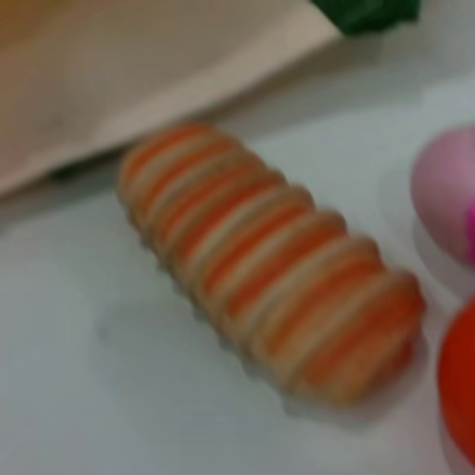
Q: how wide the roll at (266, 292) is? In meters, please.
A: about 0.061 m
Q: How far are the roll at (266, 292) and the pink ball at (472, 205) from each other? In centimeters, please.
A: about 7.7 cm
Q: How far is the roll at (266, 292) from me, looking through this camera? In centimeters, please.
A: about 23.0 cm
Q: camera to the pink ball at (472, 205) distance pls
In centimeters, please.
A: about 22.9 cm
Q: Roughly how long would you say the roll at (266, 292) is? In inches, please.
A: about 5.6 in
